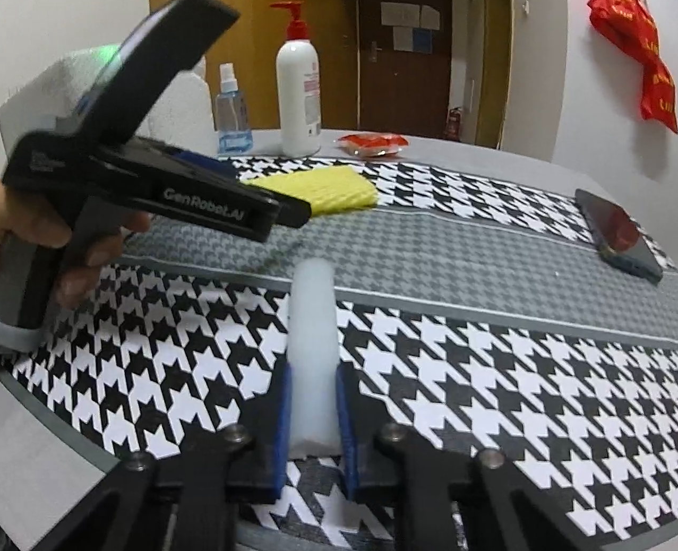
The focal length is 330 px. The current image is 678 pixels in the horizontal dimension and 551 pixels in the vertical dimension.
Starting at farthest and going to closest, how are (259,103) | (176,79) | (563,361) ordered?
1. (259,103)
2. (176,79)
3. (563,361)

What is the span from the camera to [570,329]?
0.499ft

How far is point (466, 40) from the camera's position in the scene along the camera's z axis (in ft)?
8.80

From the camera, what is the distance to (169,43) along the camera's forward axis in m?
0.10

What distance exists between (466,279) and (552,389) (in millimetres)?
85

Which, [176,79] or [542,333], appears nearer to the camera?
[542,333]

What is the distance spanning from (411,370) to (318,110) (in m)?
0.34

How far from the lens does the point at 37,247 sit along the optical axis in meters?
0.11

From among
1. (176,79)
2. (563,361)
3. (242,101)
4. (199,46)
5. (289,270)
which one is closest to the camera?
(199,46)

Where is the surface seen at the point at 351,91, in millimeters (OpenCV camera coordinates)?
(161, -1943, 3049)

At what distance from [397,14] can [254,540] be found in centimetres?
401.0

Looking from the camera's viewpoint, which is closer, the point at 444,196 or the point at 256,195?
the point at 256,195

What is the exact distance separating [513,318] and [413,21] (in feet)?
12.69

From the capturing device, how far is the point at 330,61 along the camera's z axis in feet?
7.29

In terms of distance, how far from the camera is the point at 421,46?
112.78 inches

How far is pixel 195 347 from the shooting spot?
0.14 metres

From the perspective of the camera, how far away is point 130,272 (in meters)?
0.19

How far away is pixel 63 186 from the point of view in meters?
0.09

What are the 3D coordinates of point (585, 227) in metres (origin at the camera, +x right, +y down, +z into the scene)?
(0.252, -0.051, 0.259)

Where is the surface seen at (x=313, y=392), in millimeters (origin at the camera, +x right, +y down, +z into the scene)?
(-9, 41, 108)

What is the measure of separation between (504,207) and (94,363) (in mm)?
339

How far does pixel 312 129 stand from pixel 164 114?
181 millimetres

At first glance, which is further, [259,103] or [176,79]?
[259,103]
